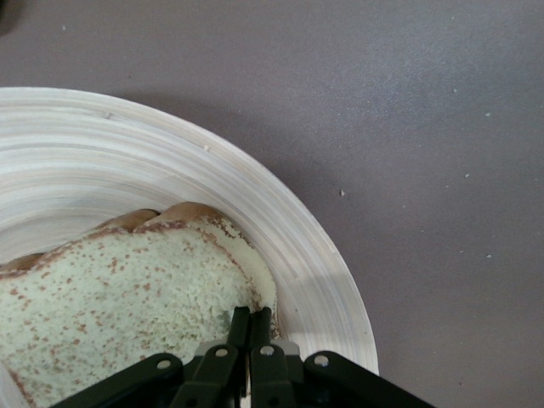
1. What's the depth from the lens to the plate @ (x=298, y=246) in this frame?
Its depth is about 14.8 cm.
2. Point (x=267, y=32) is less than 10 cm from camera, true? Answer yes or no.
No.
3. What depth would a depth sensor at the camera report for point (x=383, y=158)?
Somewhere near 18.1 cm.
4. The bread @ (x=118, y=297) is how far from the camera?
Maybe 15.1 cm.
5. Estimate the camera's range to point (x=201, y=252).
About 14.4 cm.
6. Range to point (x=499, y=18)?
It's about 16.9 cm away.
